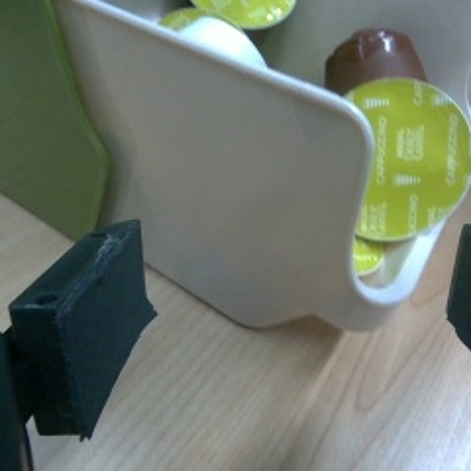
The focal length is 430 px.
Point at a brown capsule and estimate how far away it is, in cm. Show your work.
Position in the image: (377, 53)
Edges: (327, 66), (414, 51)
Apparent span = sqrt((414 - 327)**2 + (66 - 51)**2) = 88 px
Real span ~ 3.7 cm
Depth = focal length * real span / apparent span = 430 * 3.7 / 88 = 18.1 cm
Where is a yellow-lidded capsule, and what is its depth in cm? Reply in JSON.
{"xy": [413, 163], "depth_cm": 14.0}
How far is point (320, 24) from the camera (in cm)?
21.0
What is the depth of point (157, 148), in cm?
13.3
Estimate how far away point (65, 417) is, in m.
0.07
